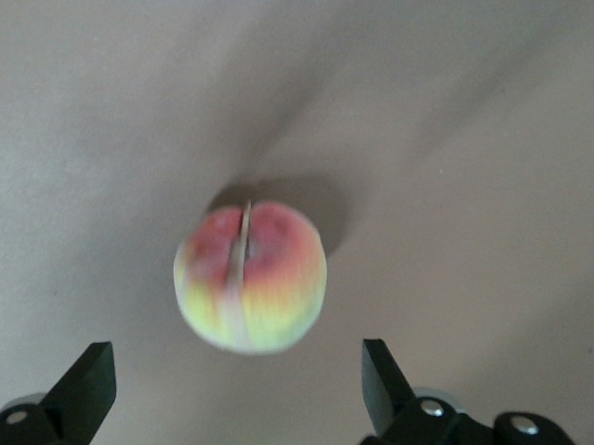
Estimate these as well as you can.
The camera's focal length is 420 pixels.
Input: Hey, is the hand aimed at the peach to within about 1 centimetre? Write 1 for yes and 0 for no.
Output: 0
Input: Along the viewing direction, how far away is the peach? No need to be exact. Write numbers in words.
Output: eighteen centimetres
